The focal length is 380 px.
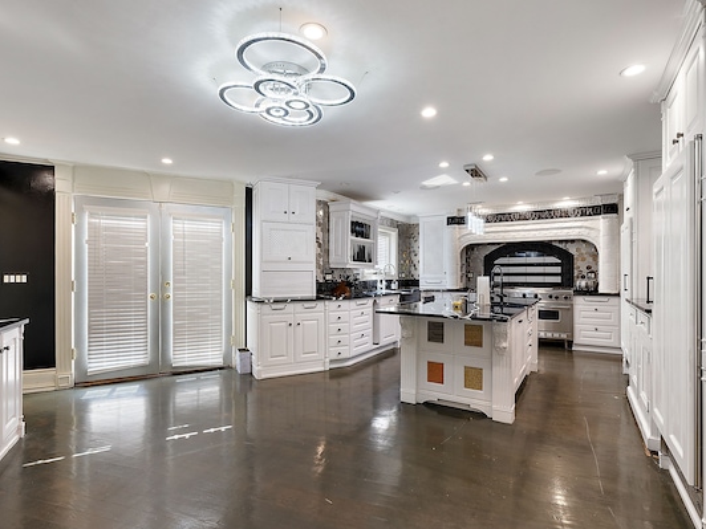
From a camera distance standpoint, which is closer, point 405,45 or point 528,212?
point 405,45

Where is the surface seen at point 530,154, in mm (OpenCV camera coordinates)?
(1945, -1204, 4215)

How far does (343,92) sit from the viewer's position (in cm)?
265

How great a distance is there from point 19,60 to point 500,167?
4.51 metres

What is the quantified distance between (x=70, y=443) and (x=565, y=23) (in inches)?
170

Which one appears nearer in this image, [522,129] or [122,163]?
[522,129]

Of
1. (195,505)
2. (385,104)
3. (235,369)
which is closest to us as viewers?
(195,505)

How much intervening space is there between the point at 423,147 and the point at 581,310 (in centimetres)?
424

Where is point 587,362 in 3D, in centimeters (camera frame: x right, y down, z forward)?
(336, 141, 544)

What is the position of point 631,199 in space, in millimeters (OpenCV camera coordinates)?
(3314, -771, 4559)

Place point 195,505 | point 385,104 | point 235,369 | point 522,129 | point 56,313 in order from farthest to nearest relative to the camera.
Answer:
point 235,369 > point 56,313 > point 522,129 > point 385,104 > point 195,505

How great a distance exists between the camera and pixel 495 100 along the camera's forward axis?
2894 mm

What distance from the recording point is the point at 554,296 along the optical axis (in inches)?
258

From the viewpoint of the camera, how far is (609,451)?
8.95 ft

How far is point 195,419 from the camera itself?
11.1 feet

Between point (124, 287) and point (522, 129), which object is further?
point (124, 287)

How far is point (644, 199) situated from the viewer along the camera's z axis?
4.18m

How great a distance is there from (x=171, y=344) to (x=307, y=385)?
1902mm

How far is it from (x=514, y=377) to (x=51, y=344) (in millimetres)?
4987

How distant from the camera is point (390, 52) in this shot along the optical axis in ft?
7.47

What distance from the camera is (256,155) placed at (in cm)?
423

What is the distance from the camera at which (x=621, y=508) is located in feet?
6.75

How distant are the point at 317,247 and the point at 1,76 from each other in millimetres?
4038
